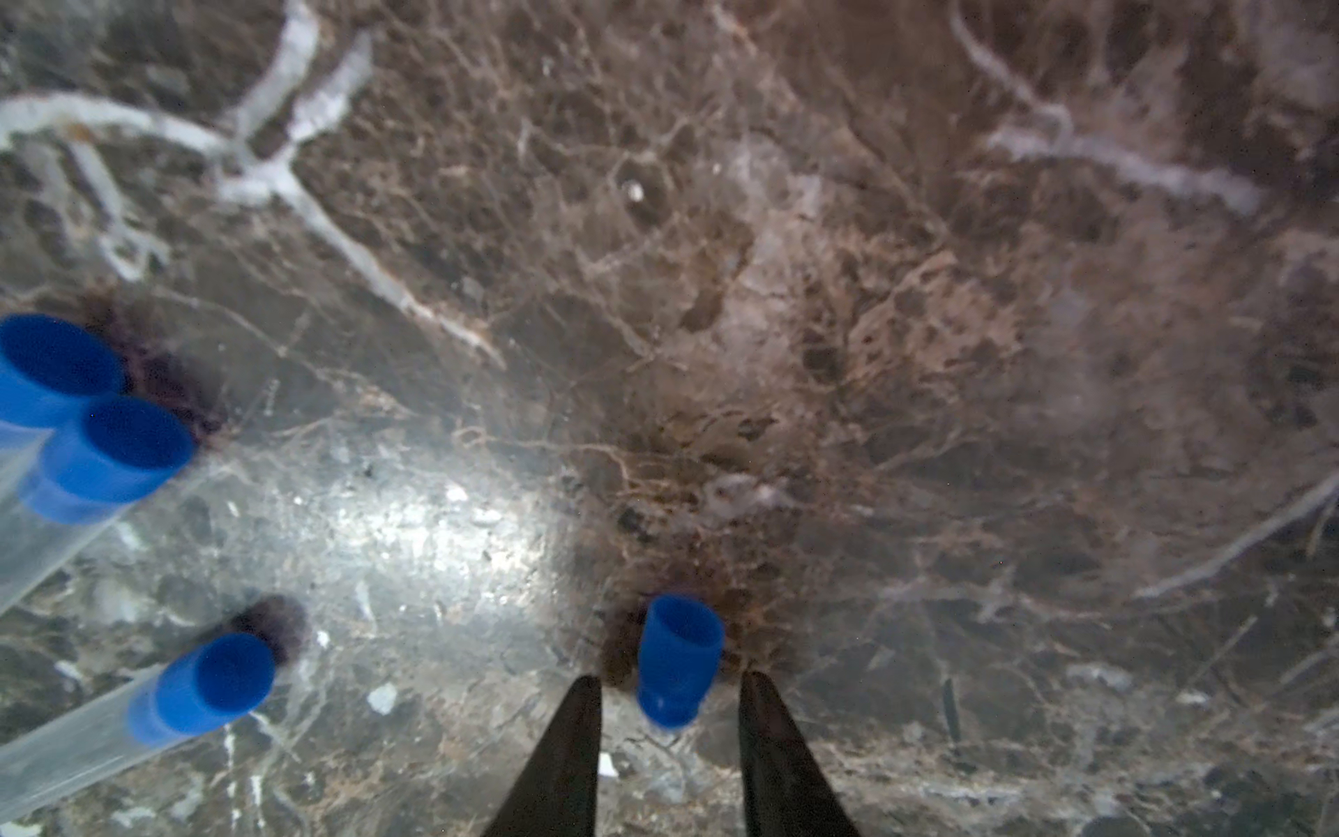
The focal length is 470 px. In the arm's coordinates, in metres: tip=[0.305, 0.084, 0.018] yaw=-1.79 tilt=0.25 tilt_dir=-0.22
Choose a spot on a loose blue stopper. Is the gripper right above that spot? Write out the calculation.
Loose blue stopper: at (681, 656)
Spot straight below the gripper: (666, 698)
Offset right in the picture ≈ 0.003 m
Offset up in the picture ≈ 0.015 m
Picture right, in the arm's axes = (cos(yaw), sin(yaw)) = (cos(-1.79), sin(-1.79)) = (-0.217, -0.976)
Picture up, in the arm's axes = (-sin(yaw), cos(yaw)) = (0.976, -0.217)
Move = offset right × picture right + offset up × picture up = 0.003 × (-0.217, -0.976) + 0.015 × (0.976, -0.217) = (0.014, -0.006) m
Target = tip + move = (0.305, 0.084) + (0.014, -0.006) = (0.319, 0.078) m
Length of the move = √(0.014² + (-0.006)²) = 0.015 m
Lined up (within 0.02 m)? 0.015 < 0.02, so yes
